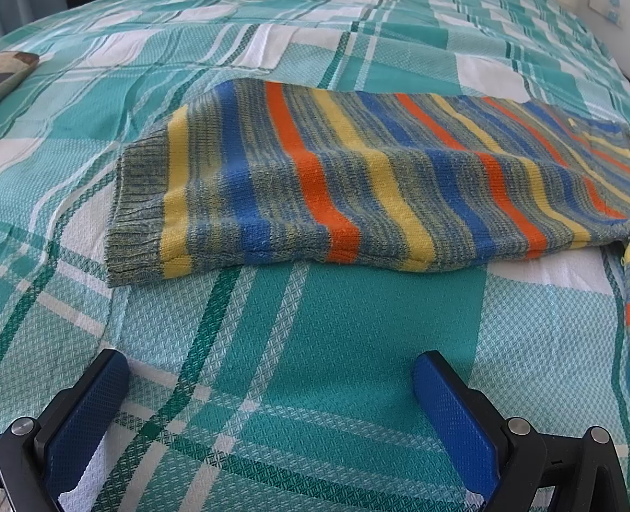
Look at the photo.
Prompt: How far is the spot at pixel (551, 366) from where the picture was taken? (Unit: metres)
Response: Estimated at 0.097 m.

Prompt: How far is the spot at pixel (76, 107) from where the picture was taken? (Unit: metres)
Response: Estimated at 0.180 m.

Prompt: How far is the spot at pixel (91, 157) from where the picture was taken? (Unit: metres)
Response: Estimated at 0.145 m.

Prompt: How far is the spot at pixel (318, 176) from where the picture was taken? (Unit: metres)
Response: Estimated at 0.127 m.

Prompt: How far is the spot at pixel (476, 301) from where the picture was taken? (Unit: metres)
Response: Estimated at 0.111 m.

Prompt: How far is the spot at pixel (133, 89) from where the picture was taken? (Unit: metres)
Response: Estimated at 0.181 m.

